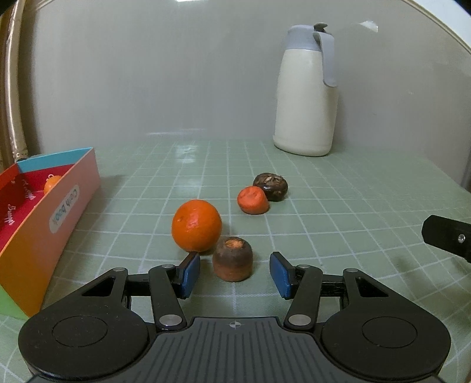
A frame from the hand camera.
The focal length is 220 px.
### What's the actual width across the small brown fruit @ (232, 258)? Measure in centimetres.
about 2.8 centimetres

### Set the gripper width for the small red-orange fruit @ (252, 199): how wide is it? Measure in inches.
about 1.1 inches

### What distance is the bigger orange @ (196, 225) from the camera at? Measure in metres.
about 0.159 metres

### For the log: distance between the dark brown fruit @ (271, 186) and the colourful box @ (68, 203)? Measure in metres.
about 0.221 metres

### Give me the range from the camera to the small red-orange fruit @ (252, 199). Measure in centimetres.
about 22.0 centimetres

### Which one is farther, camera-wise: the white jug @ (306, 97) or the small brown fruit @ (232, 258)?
the white jug

